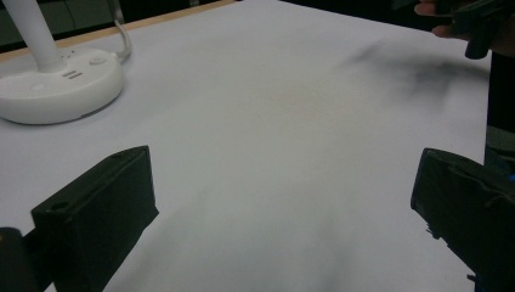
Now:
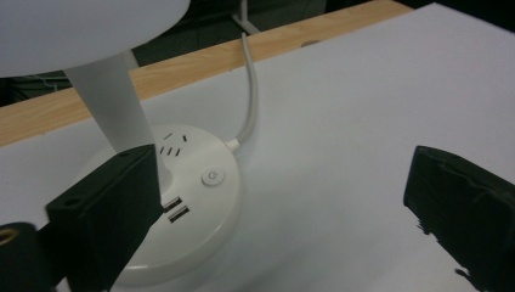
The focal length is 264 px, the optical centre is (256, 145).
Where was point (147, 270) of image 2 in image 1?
[57, 99]
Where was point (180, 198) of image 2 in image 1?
[75, 71]
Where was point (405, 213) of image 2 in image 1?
[232, 75]
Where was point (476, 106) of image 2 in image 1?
[277, 34]
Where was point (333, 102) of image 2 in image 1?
[187, 42]
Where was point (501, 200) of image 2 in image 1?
on the gripper
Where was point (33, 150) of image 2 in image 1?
out of view
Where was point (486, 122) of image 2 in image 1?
[282, 39]
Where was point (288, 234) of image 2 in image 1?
[159, 92]
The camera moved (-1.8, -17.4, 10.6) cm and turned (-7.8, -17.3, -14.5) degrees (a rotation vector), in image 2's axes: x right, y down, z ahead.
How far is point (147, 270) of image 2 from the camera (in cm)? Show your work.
Match in image 1: (57, 99)
Lens distortion: small
Without the rotation = (57, 99) rotated by (7.8, 17.3, 14.5) degrees = (175, 36)
Disparity in y = 36 - 270 = -234 px
Pixels from centre = 36 - 145 = -109 px
Depth = (focal length · move down - pixels from centre · move ahead) / disparity = (264 · (-17.4) - (-109) · 10.6) / (-234) = (-4593.6 - (-1155.4)) / (-234) = -3438.2 / (-234) = 14.7 cm
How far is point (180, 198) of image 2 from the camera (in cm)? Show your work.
Match in image 1: (75, 71)
Lens distortion: small
Without the rotation = (75, 71) rotated by (7.8, 17.3, 14.5) degrees = (193, 13)
Disparity in y = 13 - 198 = -185 px
Pixels from centre = 13 - 145 = -132 px
Depth = (focal length · move down - pixels from centre · move ahead) / disparity = (264 · (-17.4) - (-132) · 10.6) / (-185) = (-4593.6 - (-1399.2)) / (-185) = -3194.4 / (-185) = 17.3 cm
